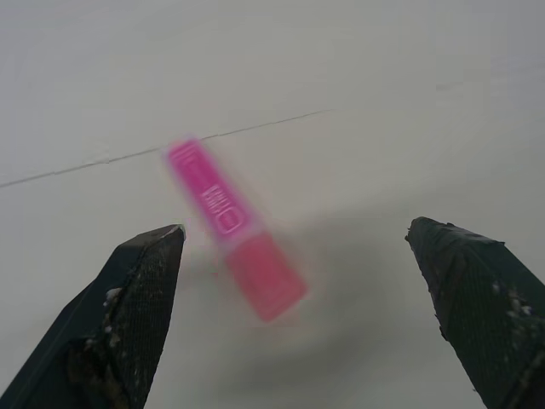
From the camera's viewpoint, the farther of the surface at (105, 296) and the surface at (253, 319) is the surface at (253, 319).
For the surface at (166, 309) versus the surface at (301, 113), the deeper object is the surface at (301, 113).
The distance between the lens and the surface at (476, 354) is 7 cm.
Relative to the camera, the surface at (192, 158) sits at a depth of 19 cm.
From the viewpoint of this photo, the surface at (483, 300) is 7 cm away.
